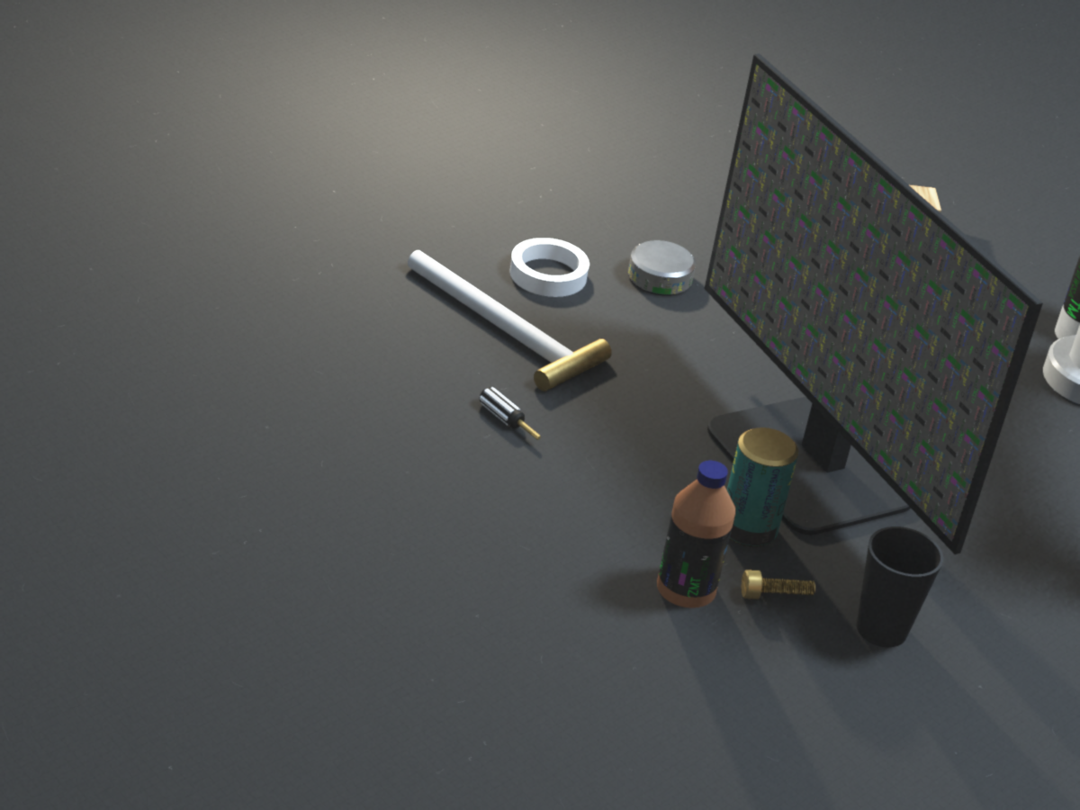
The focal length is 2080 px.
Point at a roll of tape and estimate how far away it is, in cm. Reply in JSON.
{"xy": [544, 281], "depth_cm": 263.1}
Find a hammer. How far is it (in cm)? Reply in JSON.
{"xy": [515, 326], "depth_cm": 254.3}
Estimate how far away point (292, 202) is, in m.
2.744
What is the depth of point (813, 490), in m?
2.376
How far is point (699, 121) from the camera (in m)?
3.072
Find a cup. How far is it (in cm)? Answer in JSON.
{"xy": [895, 583], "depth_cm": 212.7}
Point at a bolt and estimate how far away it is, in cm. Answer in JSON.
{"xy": [772, 585], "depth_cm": 221.7}
